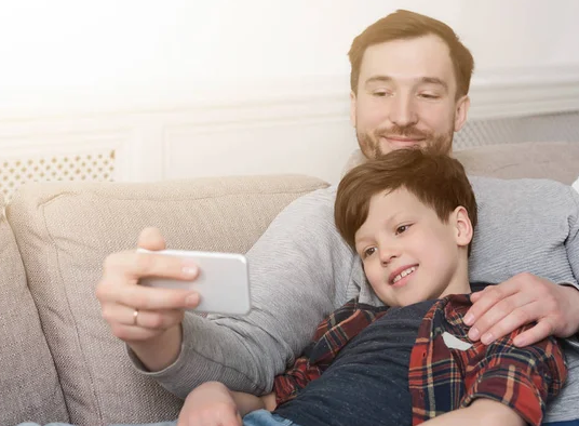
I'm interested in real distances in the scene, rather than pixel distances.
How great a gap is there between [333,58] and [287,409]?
52.4 inches

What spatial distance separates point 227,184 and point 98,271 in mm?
400

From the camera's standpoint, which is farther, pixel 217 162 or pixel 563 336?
pixel 217 162

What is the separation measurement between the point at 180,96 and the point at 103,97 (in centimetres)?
20

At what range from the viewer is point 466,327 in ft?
4.31

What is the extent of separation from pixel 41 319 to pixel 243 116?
928 mm

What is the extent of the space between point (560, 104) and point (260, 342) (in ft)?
6.28

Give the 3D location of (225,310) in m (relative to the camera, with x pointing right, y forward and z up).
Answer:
(-0.08, 1.06, -0.12)

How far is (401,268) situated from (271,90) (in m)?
0.99

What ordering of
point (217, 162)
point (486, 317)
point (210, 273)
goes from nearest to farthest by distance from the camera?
point (210, 273), point (486, 317), point (217, 162)

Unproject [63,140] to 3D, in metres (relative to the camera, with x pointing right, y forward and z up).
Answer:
(-0.53, 2.00, 0.17)

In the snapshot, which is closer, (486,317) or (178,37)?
(486,317)

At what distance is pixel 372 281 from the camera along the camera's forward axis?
57.1 inches

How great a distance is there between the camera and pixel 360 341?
1.37 metres

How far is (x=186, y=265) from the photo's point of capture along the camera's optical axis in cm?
104

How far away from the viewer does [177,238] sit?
1.60 meters

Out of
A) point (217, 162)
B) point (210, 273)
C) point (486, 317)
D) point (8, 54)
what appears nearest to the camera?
point (210, 273)

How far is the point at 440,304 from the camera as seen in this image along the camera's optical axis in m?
1.33

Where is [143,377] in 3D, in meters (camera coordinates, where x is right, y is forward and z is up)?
(-0.24, 1.42, -0.27)

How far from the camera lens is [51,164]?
2023 mm

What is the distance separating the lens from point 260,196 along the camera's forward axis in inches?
70.6

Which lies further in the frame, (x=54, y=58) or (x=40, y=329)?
(x=54, y=58)

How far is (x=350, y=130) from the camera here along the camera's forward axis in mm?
2470
